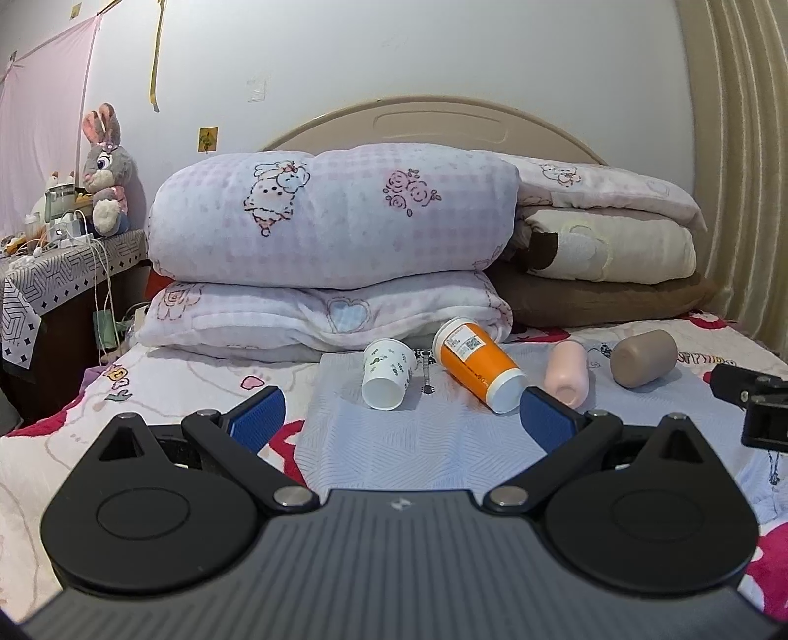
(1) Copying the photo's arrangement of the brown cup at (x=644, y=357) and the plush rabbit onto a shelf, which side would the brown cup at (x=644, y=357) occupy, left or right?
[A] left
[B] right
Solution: B
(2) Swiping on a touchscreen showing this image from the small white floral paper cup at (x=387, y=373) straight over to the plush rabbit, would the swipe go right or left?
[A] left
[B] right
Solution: A
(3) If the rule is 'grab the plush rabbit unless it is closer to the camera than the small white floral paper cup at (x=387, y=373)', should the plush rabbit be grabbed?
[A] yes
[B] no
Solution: A
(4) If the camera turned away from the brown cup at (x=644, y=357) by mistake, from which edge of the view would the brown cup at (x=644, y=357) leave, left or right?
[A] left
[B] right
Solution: B
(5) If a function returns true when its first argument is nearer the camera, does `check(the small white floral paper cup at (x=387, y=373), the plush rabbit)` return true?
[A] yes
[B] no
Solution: A
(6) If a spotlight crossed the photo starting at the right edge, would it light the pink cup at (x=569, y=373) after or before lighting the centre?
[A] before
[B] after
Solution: A
